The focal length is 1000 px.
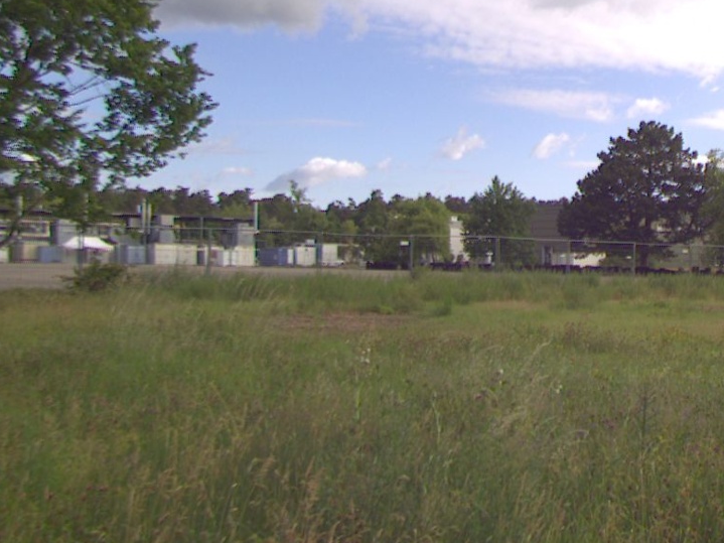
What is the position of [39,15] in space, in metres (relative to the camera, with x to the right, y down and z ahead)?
(-6.82, -5.36, 23.42)

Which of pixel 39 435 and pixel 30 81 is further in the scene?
pixel 30 81

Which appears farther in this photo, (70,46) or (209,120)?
(209,120)

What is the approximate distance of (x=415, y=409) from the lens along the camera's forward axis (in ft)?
21.5

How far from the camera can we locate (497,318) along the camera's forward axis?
19.2m

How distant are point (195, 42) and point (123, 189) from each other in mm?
4047

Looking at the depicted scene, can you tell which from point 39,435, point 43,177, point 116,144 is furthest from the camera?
point 116,144

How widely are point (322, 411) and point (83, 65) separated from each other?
64.7 feet

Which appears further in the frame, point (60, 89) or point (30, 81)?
point (30, 81)

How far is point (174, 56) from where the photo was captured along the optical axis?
83.9ft

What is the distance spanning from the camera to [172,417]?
22.1 ft

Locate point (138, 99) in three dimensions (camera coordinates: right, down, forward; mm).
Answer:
(-5277, -4069, 25893)

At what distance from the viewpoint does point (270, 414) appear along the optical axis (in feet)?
21.0

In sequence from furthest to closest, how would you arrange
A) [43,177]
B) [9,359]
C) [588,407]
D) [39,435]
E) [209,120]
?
1. [209,120]
2. [43,177]
3. [9,359]
4. [588,407]
5. [39,435]

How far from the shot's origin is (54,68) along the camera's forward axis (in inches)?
1076

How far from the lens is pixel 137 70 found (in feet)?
75.7

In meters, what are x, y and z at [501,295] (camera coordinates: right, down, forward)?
(4.05, 0.68, 28.39)

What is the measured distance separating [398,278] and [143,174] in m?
7.13

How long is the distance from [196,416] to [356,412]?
1.05 m

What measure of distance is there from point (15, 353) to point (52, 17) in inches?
570

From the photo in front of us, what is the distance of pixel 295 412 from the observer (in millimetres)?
6688

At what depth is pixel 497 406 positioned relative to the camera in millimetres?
6507

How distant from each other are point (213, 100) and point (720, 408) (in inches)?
828
